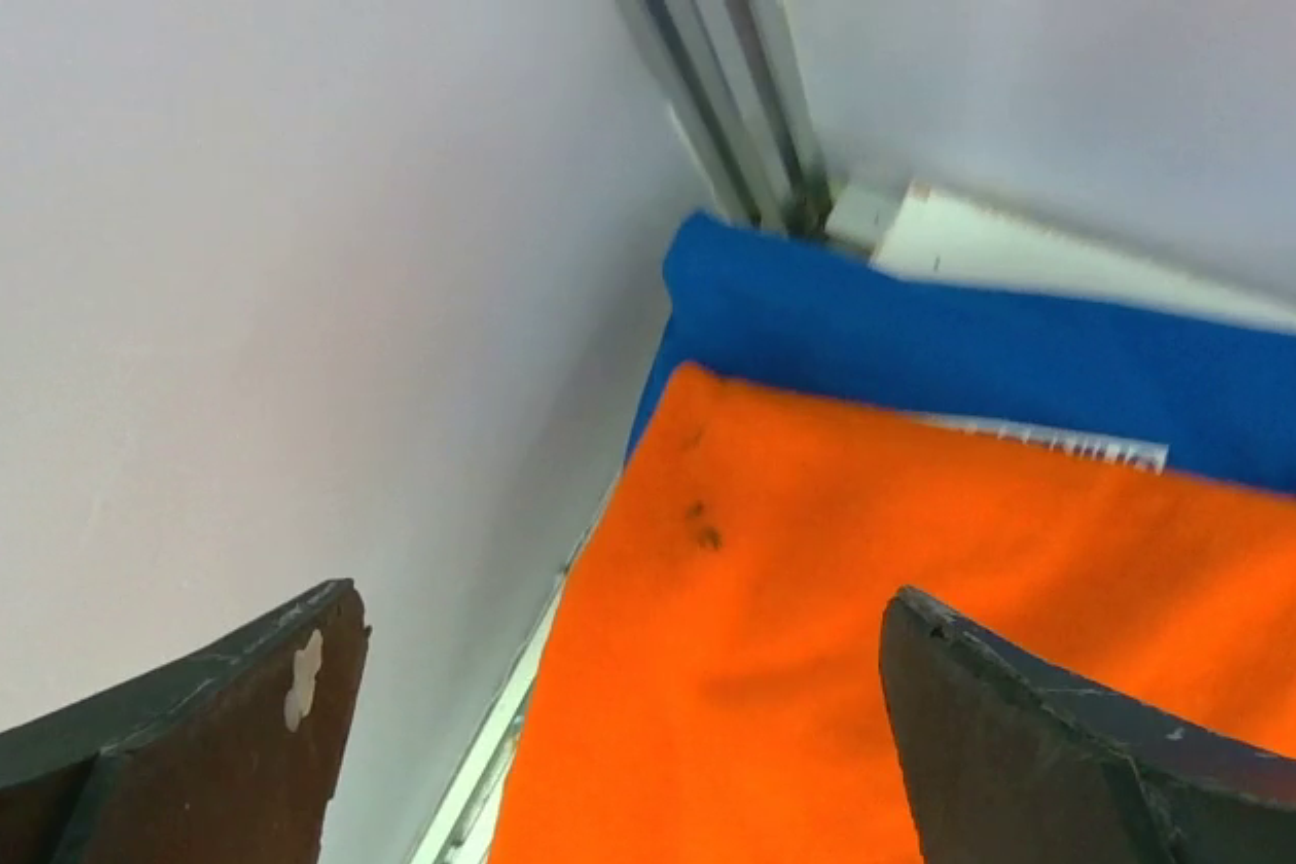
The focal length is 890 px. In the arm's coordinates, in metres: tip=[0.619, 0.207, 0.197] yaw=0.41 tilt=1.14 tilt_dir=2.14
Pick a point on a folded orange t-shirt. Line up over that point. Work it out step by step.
Folded orange t-shirt: at (756, 679)
Spot straight below the gripper: (740, 649)
Offset right in the image ≈ 0.004 m
Offset up in the image ≈ -0.007 m
Image right, in the arm's axes = (cos(yaw), sin(yaw)) = (cos(0.41), sin(0.41)) = (0.917, 0.399)
Image up, in the arm's axes = (-sin(yaw), cos(yaw)) = (-0.399, 0.917)
Move = offset right · image right + offset up · image up = 0.004 · (0.917, 0.399) + (-0.007) · (-0.399, 0.917) = (0.006, -0.005) m
New position = tip + move = (0.619, 0.207) + (0.006, -0.005) = (0.625, 0.202) m
Distance to move = √(0.006² + (-0.005)²) = 0.008 m
Lined up before moving (within 0.02 m)? 0.008 < 0.02, so yes
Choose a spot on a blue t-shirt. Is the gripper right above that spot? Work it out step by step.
Blue t-shirt: at (1066, 371)
Spot straight below the gripper: (740, 649)
Offset right in the image ≈ 0.088 m
Offset up in the image ≈ 0.071 m
Image right, in the arm's axes = (cos(yaw), sin(yaw)) = (cos(0.41), sin(0.41)) = (0.917, 0.399)
Image up, in the arm's axes = (-sin(yaw), cos(yaw)) = (-0.399, 0.917)
Move = offset right · image right + offset up · image up = 0.088 · (0.917, 0.399) + 0.071 · (-0.399, 0.917) = (0.052, 0.100) m
New position = tip + move = (0.619, 0.207) + (0.052, 0.100) = (0.671, 0.307) m
Distance to move = √(0.052² + 0.100²) = 0.113 m
Lined up (within 0.02 m)? 0.113 ≥ 0.02, so no
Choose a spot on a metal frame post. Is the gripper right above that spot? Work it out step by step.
Metal frame post: at (743, 105)
Spot straight below the gripper: (740, 649)
Offset right in the image ≈ 0.006 m
Offset up in the image ≈ 0.175 m
Image right, in the arm's axes = (cos(yaw), sin(yaw)) = (cos(0.41), sin(0.41)) = (0.917, 0.399)
Image up, in the arm's axes = (-sin(yaw), cos(yaw)) = (-0.399, 0.917)
Move = offset right · image right + offset up · image up = 0.006 · (0.917, 0.399) + 0.175 · (-0.399, 0.917) = (-0.064, 0.163) m
New position = tip + move = (0.619, 0.207) + (-0.064, 0.163) = (0.555, 0.370) m
Distance to move = √((-0.064)² + 0.163²) = 0.175 m
Lined up (within 0.02 m)? 0.175 ≥ 0.02, so no
